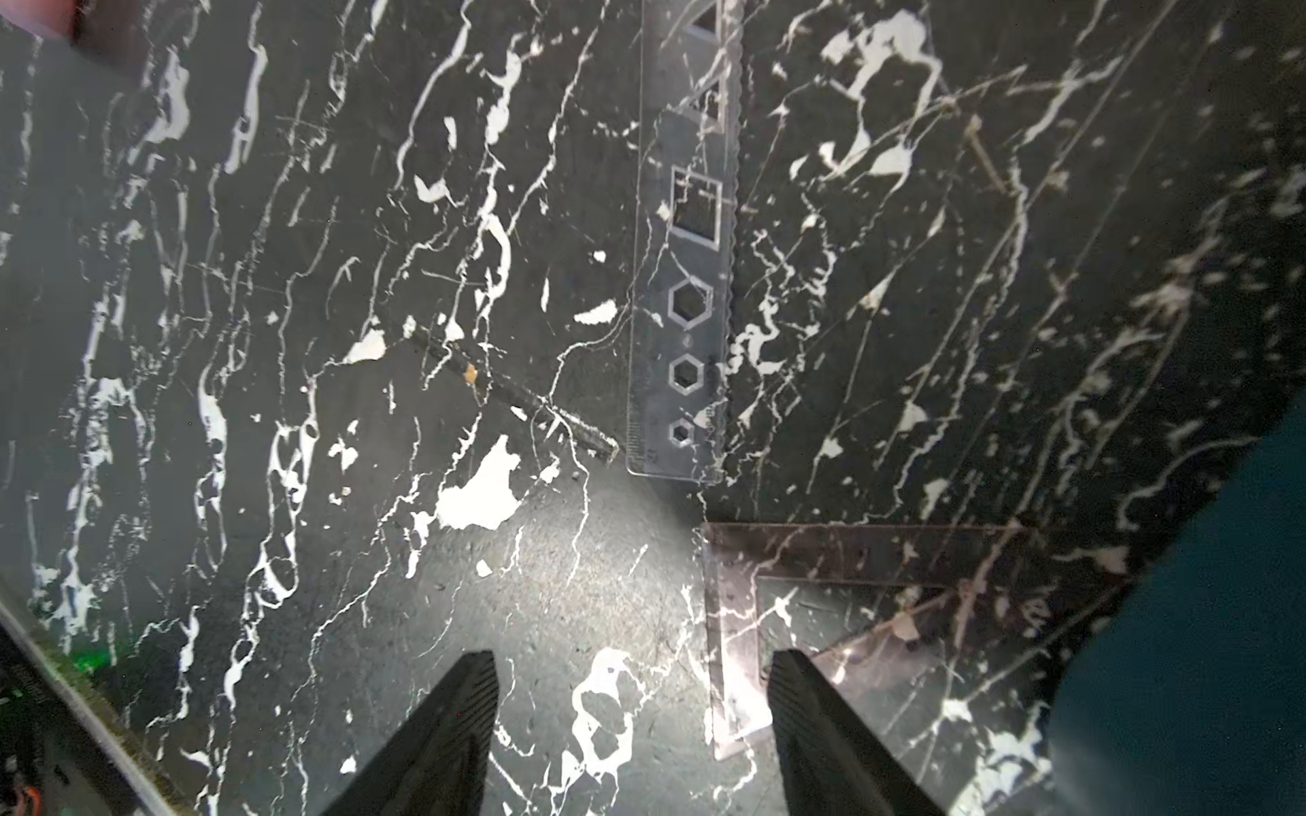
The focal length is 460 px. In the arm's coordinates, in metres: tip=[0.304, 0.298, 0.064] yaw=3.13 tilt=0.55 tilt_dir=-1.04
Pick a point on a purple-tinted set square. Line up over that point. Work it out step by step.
Purple-tinted set square: pixel (847, 547)
Going straight down, the gripper lands at: (687, 585)
Offset right in the image ~ 0.046 m
Offset up in the image ~ 0.016 m
Image right, in the arm's axes = (cos(yaw), sin(yaw)) = (cos(3.13), sin(3.13)) = (-1.000, 0.012)
Image up, in the arm's axes = (-sin(yaw), cos(yaw)) = (-0.012, -1.000)
Move = offset right * image right + offset up * image up = 0.046 * (-1.000, 0.012) + 0.016 * (-0.012, -1.000) = (-0.046, -0.015) m
Target = tip + move = (0.304, 0.298) + (-0.046, -0.015) = (0.258, 0.283) m
Distance to move = sqrt((-0.046)**2 + (-0.015)**2) = 0.048 m
Lined up to begin with (within 0.02 m)? 0.048 >= 0.02, so no
